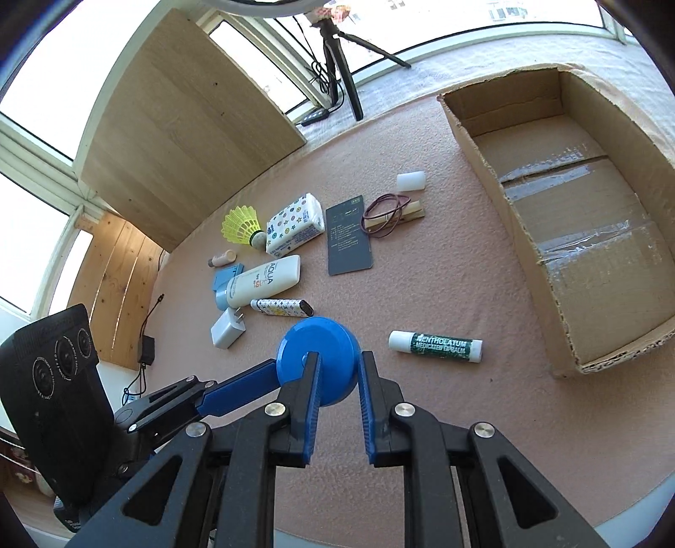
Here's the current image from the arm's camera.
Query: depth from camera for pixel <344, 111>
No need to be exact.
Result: The estimated depth of pixel <344, 111> from the camera is 16 inches.
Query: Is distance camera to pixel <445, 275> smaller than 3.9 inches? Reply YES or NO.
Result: NO
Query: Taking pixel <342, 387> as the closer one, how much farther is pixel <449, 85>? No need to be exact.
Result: Relative to pixel <342, 387>, pixel <449, 85> is further back by 6 inches.
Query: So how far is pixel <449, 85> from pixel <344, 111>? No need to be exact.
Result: From pixel <449, 85> to pixel <344, 111> it is 8 inches.
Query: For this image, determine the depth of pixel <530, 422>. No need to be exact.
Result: The estimated depth of pixel <530, 422> from the camera is 5 inches.
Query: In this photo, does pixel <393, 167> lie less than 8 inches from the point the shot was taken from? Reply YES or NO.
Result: NO
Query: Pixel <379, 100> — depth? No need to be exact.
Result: Looking through the camera, pixel <379, 100> is about 14 inches away.
